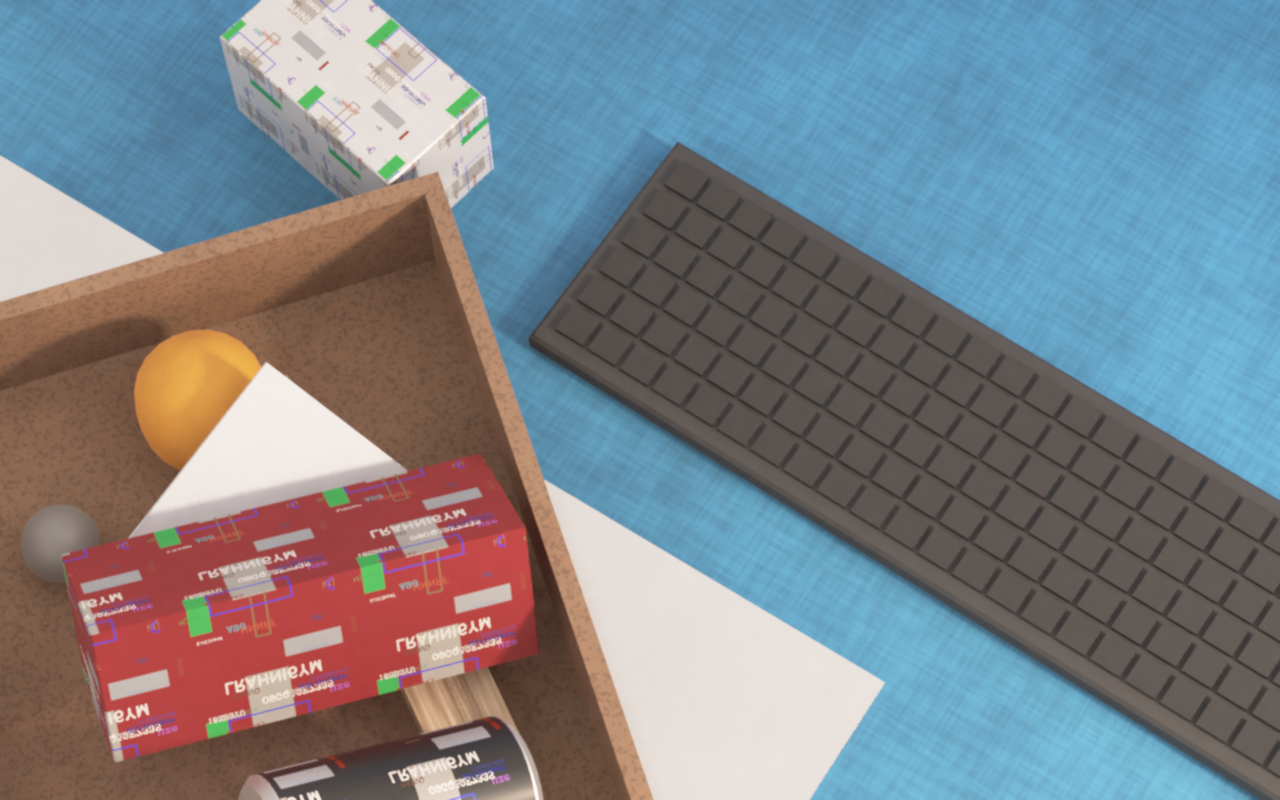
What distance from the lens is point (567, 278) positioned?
170.3cm

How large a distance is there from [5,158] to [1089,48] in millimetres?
553

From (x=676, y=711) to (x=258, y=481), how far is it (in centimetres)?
22.3

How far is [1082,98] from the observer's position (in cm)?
173.9

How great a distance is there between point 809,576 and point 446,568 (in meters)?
0.20

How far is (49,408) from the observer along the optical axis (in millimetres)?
1674

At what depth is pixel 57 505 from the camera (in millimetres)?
1623

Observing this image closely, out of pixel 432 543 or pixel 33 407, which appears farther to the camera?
pixel 33 407

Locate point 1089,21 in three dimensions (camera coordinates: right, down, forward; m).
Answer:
(0.230, -0.194, 1.757)

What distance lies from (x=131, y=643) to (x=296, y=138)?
1.027ft

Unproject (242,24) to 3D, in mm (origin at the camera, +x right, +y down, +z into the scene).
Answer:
(-194, -183, 1677)

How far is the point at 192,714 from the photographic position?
153.0 centimetres

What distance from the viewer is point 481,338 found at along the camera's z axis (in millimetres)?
1606

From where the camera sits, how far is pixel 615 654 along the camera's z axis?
5.321ft

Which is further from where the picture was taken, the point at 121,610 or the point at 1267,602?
the point at 1267,602

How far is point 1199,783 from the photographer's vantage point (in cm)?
159.5
